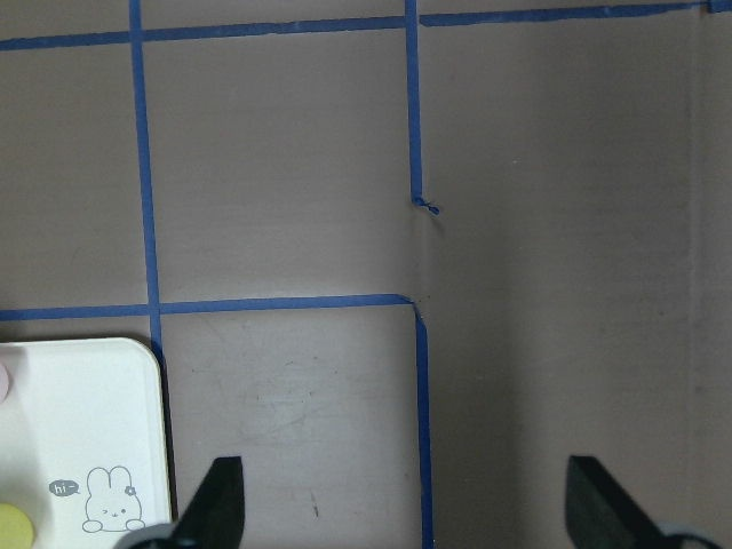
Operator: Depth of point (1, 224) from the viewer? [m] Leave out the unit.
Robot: 0.478
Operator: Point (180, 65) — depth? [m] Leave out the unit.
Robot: 0.464
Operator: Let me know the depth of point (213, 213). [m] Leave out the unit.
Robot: 0.472
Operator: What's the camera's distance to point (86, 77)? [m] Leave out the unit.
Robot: 0.466
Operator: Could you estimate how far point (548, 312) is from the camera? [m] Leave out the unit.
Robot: 0.472
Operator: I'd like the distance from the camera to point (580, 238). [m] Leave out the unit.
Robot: 0.466
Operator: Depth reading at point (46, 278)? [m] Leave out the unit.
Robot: 0.480
